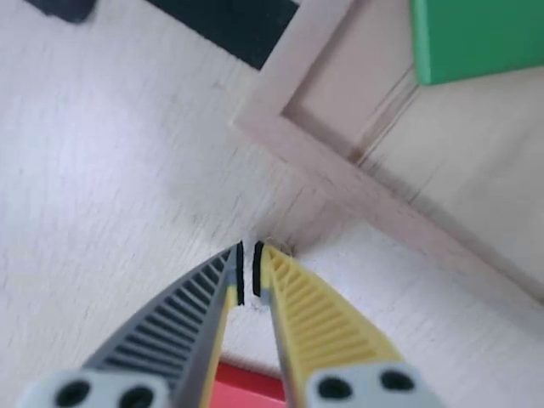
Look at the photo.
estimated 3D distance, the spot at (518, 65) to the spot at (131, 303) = 13 centimeters
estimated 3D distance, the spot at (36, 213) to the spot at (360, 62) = 11 centimeters
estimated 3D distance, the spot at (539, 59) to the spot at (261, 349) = 12 centimeters
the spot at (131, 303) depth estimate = 14 centimeters
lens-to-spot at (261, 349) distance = 14 centimeters
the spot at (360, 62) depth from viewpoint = 10 centimeters
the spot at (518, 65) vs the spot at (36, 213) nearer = The spot at (518, 65)
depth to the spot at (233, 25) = 10 centimeters
